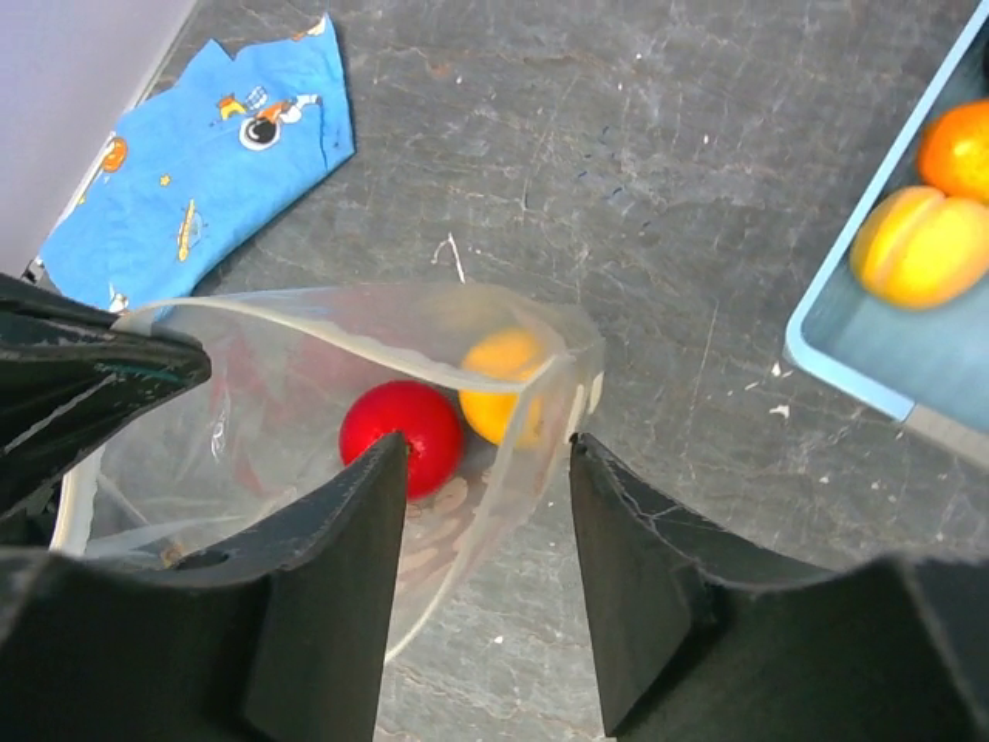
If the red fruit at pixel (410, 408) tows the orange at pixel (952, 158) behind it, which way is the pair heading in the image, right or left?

Left

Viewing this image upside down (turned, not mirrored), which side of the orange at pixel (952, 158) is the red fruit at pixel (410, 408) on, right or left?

Right

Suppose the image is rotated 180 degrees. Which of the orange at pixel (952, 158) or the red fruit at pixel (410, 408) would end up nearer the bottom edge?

The orange

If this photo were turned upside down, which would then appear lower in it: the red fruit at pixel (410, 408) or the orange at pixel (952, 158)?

The orange

